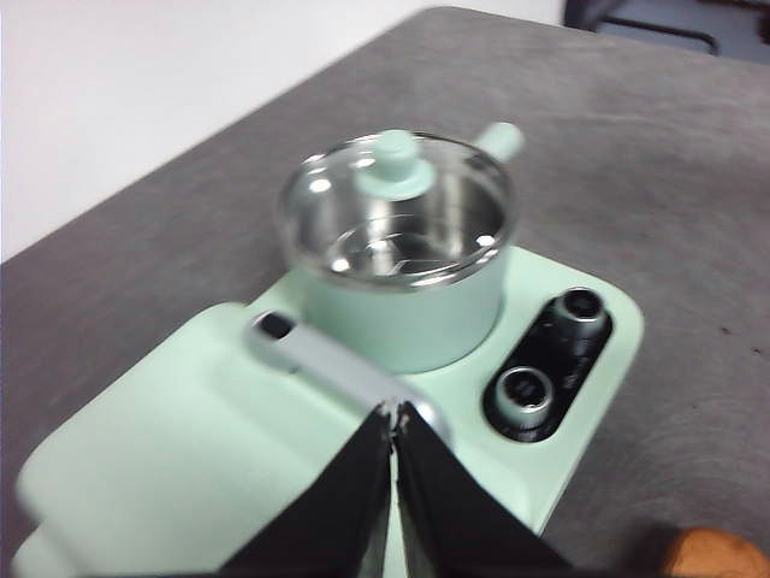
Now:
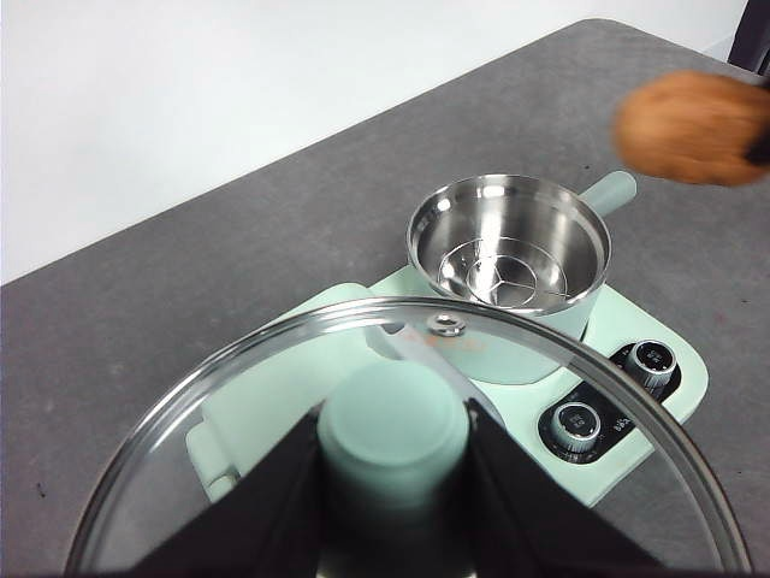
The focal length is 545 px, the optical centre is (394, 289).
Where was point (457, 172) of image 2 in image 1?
hidden
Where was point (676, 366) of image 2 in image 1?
[605, 309]
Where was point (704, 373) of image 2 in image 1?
[634, 311]
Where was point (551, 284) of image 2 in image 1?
[456, 254]
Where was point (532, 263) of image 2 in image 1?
[429, 236]
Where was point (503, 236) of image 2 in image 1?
[391, 213]
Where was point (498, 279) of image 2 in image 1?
[398, 259]
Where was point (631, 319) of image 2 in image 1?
[547, 273]
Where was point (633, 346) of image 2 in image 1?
[558, 299]
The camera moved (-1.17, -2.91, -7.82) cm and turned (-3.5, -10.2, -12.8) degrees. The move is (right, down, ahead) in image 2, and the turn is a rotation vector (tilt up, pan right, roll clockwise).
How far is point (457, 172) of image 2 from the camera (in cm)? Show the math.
Match in image 1: hidden, so can't triangulate
Depth ≈ 71.9 cm
